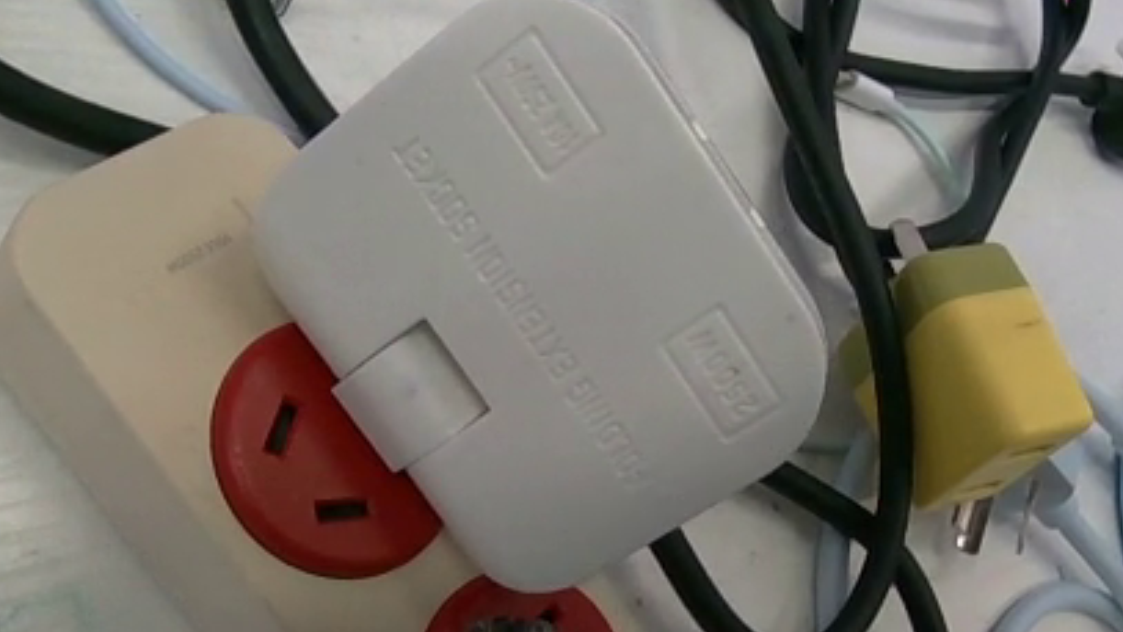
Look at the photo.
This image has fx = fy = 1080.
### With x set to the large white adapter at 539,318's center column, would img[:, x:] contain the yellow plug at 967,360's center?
yes

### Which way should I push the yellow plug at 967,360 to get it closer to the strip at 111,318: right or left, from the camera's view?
left

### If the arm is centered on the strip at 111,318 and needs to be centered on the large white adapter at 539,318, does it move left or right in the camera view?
right

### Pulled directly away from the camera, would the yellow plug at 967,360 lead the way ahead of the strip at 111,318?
yes

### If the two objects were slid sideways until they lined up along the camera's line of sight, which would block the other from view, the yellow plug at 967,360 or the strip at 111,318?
the strip

